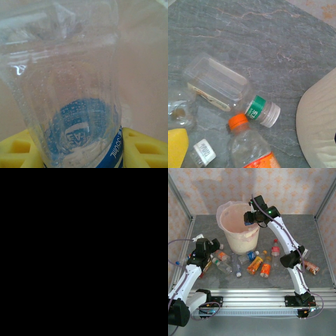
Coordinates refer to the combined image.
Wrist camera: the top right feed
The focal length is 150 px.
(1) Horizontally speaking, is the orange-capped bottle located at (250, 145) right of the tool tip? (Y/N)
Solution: N.
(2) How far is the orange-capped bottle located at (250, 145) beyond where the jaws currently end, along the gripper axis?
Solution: Approximately 78 millimeters.
